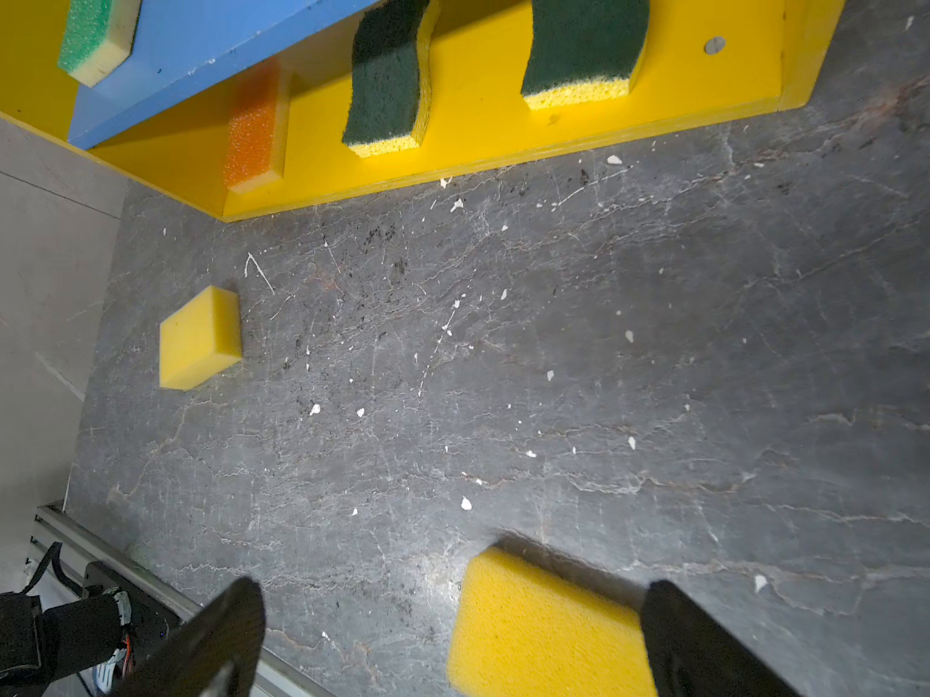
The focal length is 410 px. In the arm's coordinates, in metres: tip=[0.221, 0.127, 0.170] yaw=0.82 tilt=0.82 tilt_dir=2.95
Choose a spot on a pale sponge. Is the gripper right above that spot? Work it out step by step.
Pale sponge: pixel (105, 26)
Where the gripper would land: (590, 511)
Offset right in the picture ≈ -0.264 m
Offset up in the picture ≈ 0.298 m
Picture right, in the arm's axes = (cos(yaw), sin(yaw)) = (cos(0.82), sin(0.82)) = (0.682, 0.731)
Picture up, in the arm's axes = (-sin(yaw), cos(yaw)) = (-0.731, 0.682)
Move = offset right × picture right + offset up × picture up = -0.264 × (0.682, 0.731) + 0.298 × (-0.731, 0.682) = (-0.398, 0.010) m
Goal = tip + move = (0.221, 0.127) + (-0.398, 0.010) = (-0.177, 0.137) m
Length of the move = √((-0.398)² + 0.010²) = 0.398 m
Lined up (within 0.02 m)? 0.398 ≥ 0.02, so no
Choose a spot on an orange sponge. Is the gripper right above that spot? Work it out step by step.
Orange sponge: pixel (255, 160)
Where the gripper would land: (590, 511)
Offset right in the picture ≈ -0.289 m
Offset up in the picture ≈ 0.295 m
Picture right, in the arm's axes = (cos(yaw), sin(yaw)) = (cos(0.82), sin(0.82)) = (0.682, 0.731)
Picture up, in the arm's axes = (-sin(yaw), cos(yaw)) = (-0.731, 0.682)
Move = offset right × picture right + offset up × picture up = -0.289 × (0.682, 0.731) + 0.295 × (-0.731, 0.682) = (-0.413, -0.010) m
Goal = tip + move = (0.221, 0.127) + (-0.413, -0.010) = (-0.192, 0.117) m
Length of the move = √((-0.413)² + (-0.010)²) = 0.413 m
Lined up (within 0.02 m)? 0.413 ≥ 0.02, so no
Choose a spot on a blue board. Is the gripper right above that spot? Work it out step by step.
Blue board: pixel (198, 41)
Where the gripper would land: (590, 511)
Offset right in the picture ≈ -0.176 m
Offset up in the picture ≈ 0.253 m
Picture right, in the arm's axes = (cos(yaw), sin(yaw)) = (cos(0.82), sin(0.82)) = (0.682, 0.731)
Picture up, in the arm's axes = (-sin(yaw), cos(yaw)) = (-0.731, 0.682)
Move = offset right × picture right + offset up × picture up = -0.176 × (0.682, 0.731) + 0.253 × (-0.731, 0.682) = (-0.305, 0.044) m
Goal = tip + move = (0.221, 0.127) + (-0.305, 0.044) = (-0.084, 0.171) m
Length of the move = √((-0.305)² + 0.044²) = 0.308 m
Lined up (within 0.02 m)? 0.308 ≥ 0.02, so no
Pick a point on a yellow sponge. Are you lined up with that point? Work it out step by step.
Yellow sponge: pixel (203, 329)
Where the gripper would land: (590, 511)
Offset right in the picture ≈ -0.357 m
Offset up in the picture ≈ 0.145 m
Picture right, in the arm's axes = (cos(yaw), sin(yaw)) = (cos(0.82), sin(0.82)) = (0.682, 0.731)
Picture up, in the arm's axes = (-sin(yaw), cos(yaw)) = (-0.731, 0.682)
Move = offset right × picture right + offset up × picture up = -0.357 × (0.682, 0.731) + 0.145 × (-0.731, 0.682) = (-0.349, -0.162) m
Goal = tip + move = (0.221, 0.127) + (-0.349, -0.162) = (-0.128, -0.035) m
Length of the move = √((-0.349)² + (-0.162)²) = 0.385 m
Lined up (within 0.02 m)? 0.385 ≥ 0.02, so no
